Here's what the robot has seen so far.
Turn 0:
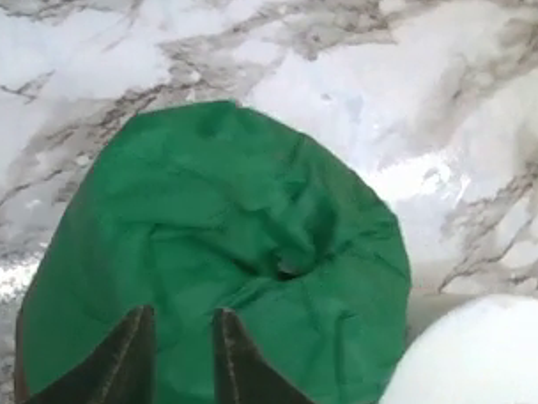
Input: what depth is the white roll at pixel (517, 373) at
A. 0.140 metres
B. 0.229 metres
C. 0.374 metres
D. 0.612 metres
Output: B.
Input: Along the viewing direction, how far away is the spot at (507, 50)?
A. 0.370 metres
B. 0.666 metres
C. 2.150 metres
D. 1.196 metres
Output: A.
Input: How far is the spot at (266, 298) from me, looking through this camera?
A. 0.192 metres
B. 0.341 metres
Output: A.
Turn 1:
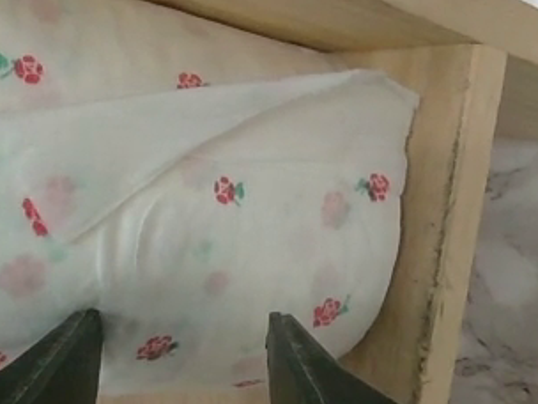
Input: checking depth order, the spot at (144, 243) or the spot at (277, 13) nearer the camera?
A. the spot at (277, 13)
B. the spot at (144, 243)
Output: B.
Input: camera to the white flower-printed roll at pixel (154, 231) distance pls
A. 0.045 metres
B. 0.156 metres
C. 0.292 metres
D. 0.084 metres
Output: B.
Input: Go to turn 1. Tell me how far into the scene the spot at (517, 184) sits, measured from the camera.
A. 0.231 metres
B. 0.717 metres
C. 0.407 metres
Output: C.
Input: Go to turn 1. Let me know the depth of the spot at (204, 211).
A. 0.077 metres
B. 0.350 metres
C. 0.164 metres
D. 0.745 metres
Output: C.
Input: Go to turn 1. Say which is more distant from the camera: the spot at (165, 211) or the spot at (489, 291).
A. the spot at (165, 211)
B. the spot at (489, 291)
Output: B.
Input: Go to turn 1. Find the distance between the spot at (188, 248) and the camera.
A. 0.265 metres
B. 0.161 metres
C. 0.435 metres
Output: B.
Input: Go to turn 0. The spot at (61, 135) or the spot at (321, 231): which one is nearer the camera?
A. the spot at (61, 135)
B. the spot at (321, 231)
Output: B.
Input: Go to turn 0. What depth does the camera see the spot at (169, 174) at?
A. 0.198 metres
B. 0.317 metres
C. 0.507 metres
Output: A.
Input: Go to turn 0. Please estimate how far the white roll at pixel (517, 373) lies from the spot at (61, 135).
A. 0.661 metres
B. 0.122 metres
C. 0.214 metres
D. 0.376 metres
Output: C.
